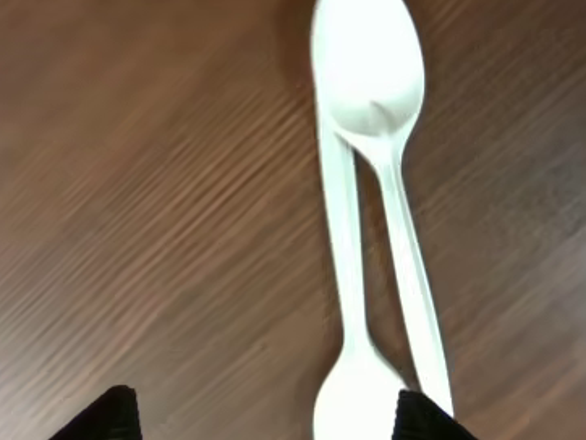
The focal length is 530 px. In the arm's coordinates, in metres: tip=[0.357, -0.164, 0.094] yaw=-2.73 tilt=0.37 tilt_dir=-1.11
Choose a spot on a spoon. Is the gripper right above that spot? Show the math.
Spoon: at (373, 78)
Where the gripper would land: (271, 300)
Offset right in the picture ≈ 0.034 m
Offset up in the picture ≈ 0.079 m
Picture right, in the arm's axes = (cos(yaw), sin(yaw)) = (cos(-2.73), sin(-2.73)) = (-0.916, -0.400)
Picture up, in the arm's axes = (-sin(yaw), cos(yaw)) = (0.400, -0.916)
Move = offset right · picture right + offset up · picture up = 0.034 · (-0.916, -0.400) + 0.079 · (0.400, -0.916) = (0.000, -0.086) m
New position = tip + move = (0.357, -0.164) + (0.000, -0.086) = (0.357, -0.250) m
Length of the move = √(0.000² + (-0.086)²) = 0.086 m
Lined up (within 0.02 m)? 0.086 ≥ 0.02, so no
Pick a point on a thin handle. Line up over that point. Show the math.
Thin handle: at (411, 279)
Where the gripper would land: (271, 300)
Offset right in the picture ≈ 0.051 m
Offset up in the picture ≈ 0.008 m
Picture right, in the arm's axes = (cos(yaw), sin(yaw)) = (cos(-2.73), sin(-2.73)) = (-0.916, -0.400)
Picture up, in the arm's axes = (-sin(yaw), cos(yaw)) = (0.400, -0.916)
Move = offset right · picture right + offset up · picture up = 0.051 · (-0.916, -0.400) + 0.008 · (0.400, -0.916) = (-0.044, -0.028) m
New position = tip + move = (0.357, -0.164) + (-0.044, -0.028) = (0.313, -0.192) m
Length of the move = √((-0.044)² + (-0.028)²) = 0.052 m
Lined up before the move (within 0.02 m)? 0.052 ≥ 0.02, so no
